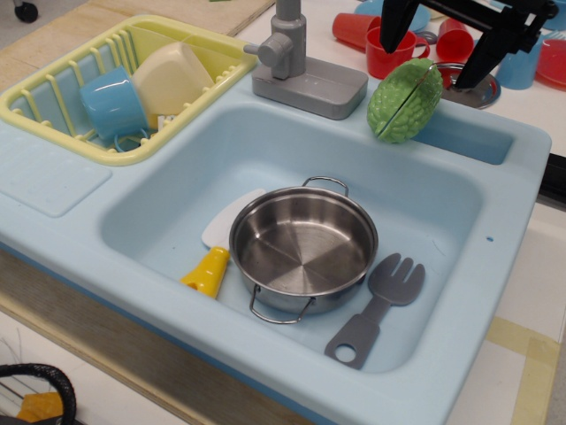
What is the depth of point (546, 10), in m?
0.296
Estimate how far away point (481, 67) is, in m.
0.331
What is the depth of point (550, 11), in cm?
29.6
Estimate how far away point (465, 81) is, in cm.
34.5
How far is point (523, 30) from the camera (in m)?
0.313
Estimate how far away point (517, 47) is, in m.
0.319
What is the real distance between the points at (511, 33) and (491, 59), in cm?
2.0
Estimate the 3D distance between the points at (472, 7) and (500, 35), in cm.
2.5
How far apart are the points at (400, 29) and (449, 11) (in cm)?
3.3
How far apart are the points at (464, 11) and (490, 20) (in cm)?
1.6
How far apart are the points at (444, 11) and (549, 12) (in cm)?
5.8
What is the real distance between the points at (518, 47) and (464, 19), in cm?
3.6
